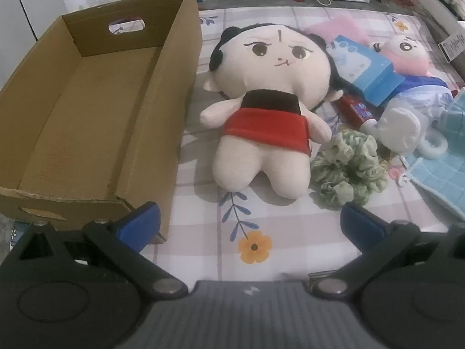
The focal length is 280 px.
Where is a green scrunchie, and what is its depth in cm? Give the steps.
Pixel: (347, 170)
Endpoints: (324, 204), (375, 141)
Span in the image = √((375 − 324)² + (204 − 141)²) = 81 px
Actual span ≈ 8.4 cm
Depth = focal length × actual span ÷ span in the image = 280 × 8.4 ÷ 81 = 29.0 cm
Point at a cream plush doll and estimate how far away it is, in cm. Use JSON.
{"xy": [270, 93], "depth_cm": 29.1}
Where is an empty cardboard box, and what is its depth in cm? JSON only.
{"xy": [72, 116], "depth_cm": 38.0}
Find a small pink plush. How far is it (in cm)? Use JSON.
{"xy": [407, 52], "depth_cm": 38.6}
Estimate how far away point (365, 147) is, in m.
0.27
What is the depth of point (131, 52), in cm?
46.9
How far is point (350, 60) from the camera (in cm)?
38.9
